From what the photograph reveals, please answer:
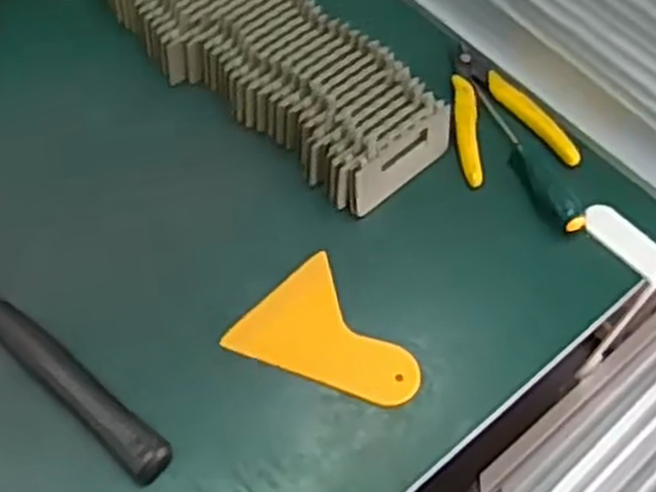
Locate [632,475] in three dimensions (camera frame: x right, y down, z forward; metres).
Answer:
(0.225, 0.170, 0.620)

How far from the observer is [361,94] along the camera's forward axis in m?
0.521

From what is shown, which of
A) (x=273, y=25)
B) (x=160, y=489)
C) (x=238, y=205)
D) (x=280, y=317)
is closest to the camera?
(x=160, y=489)

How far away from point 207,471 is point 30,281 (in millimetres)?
187

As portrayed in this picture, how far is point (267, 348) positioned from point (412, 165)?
15.9 cm

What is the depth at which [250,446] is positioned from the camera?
452mm

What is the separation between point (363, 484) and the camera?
44.1 cm

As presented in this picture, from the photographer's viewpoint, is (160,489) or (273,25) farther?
(273,25)

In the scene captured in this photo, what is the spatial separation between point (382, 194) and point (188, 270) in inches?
6.12

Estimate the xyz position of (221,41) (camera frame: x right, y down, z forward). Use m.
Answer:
(-0.070, -0.134, 0.536)

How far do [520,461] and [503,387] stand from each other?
0.141m

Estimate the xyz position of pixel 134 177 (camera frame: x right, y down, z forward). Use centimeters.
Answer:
(-13.6, -4.8, 57.2)

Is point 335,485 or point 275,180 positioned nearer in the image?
point 335,485

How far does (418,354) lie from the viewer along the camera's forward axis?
490 millimetres

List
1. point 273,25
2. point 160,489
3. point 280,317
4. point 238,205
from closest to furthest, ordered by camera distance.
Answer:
point 160,489, point 280,317, point 273,25, point 238,205

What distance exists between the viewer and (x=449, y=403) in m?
0.477

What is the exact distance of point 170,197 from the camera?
1.907ft

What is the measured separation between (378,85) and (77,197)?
216 millimetres

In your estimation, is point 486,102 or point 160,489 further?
point 486,102

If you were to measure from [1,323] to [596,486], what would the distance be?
0.429 m

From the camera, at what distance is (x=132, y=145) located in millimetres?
572

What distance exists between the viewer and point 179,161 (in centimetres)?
58.2

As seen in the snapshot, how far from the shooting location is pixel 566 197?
1.737 ft
